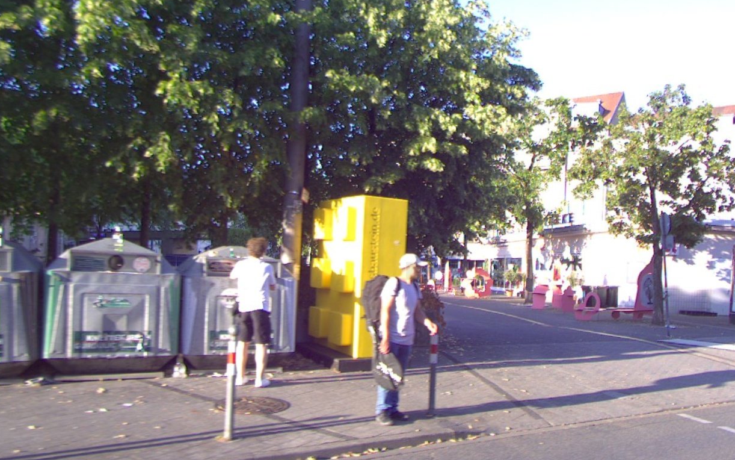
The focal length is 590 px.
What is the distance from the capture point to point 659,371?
9432 mm

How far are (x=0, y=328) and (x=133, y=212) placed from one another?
10.0 ft

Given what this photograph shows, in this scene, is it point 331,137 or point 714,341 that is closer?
point 331,137

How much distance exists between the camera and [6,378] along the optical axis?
21.7ft

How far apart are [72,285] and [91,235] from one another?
27.3 inches

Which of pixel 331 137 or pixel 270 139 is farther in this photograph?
pixel 331 137

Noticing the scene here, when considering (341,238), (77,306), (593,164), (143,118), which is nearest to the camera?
(77,306)

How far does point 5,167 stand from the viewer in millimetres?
7786

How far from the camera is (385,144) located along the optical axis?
10.1 m

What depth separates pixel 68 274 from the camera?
678 cm

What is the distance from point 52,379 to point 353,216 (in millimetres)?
4289

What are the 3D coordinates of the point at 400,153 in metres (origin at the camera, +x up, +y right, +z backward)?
(1.18, 0.53, -9.74)

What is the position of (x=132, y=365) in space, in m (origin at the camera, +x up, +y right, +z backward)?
(-1.61, -2.91, -7.28)

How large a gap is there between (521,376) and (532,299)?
59.4 ft

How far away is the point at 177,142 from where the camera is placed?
28.8 feet

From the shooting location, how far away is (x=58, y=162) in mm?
8397

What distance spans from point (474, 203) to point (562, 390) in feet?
14.5

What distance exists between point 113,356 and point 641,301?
19391 mm

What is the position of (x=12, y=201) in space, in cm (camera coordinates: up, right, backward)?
(43, -567, -962)

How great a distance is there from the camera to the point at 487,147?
429 inches

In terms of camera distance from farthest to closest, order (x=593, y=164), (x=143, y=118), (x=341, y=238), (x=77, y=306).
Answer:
(x=593, y=164), (x=341, y=238), (x=143, y=118), (x=77, y=306)

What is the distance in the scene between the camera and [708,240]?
25.9m

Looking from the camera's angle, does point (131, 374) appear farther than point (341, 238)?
No
